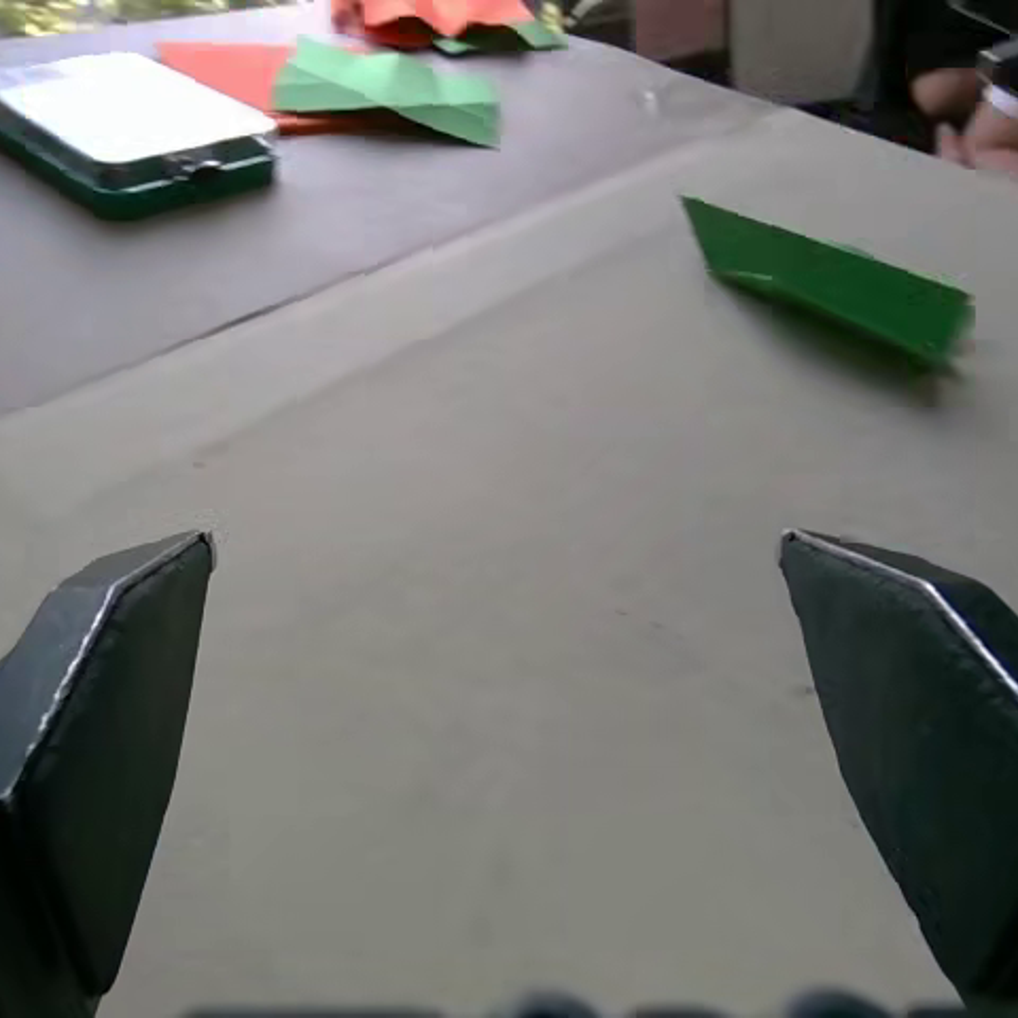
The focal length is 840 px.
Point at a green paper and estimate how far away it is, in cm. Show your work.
Location: (826, 276)
Edges: (696, 236), (961, 334)
Apparent span = sqrt((961 - 696)**2 + (334 - 236)**2) = 283 px
True span ~ 12.9 cm
Distance = focal length * true span / apparent span = 840 * 12.9 / 283 = 38.3 cm
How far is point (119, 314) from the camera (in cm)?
34.0
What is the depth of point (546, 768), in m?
0.210
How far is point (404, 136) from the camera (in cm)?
51.4
